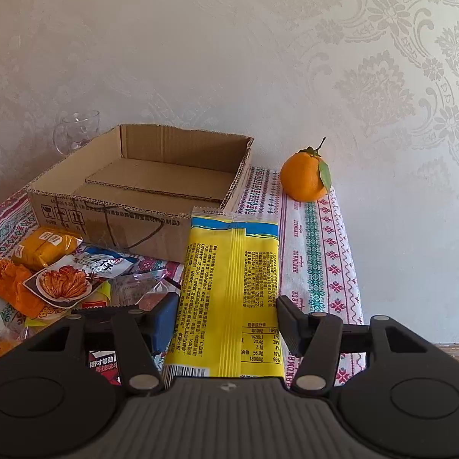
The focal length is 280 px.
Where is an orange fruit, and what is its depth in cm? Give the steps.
Location: (304, 177)
Edges: (301, 149), (309, 202)
Apparent size = sqrt((309 - 301)^2 + (202 - 149)^2) = 54 px
Actual size ≈ 8.7 cm
Depth = focal length * actual size / apparent size = 280 * 8.7 / 54 = 45.1 cm
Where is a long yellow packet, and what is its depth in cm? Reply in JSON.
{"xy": [229, 285], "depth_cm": 13.7}
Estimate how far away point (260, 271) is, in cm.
14.1
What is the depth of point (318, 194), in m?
0.43
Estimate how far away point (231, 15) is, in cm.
37.2
